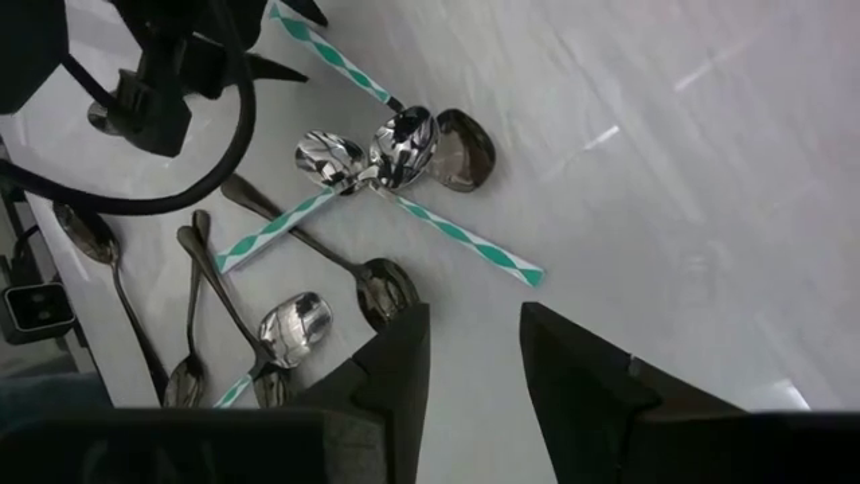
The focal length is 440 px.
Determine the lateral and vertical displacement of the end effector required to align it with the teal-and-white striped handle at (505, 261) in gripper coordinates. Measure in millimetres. 31 right, then 39 down
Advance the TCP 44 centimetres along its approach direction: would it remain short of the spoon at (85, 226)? no
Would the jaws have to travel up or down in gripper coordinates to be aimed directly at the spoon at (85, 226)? down
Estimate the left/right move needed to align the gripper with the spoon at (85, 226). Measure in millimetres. 305 left
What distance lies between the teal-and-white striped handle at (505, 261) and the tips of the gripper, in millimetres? 139
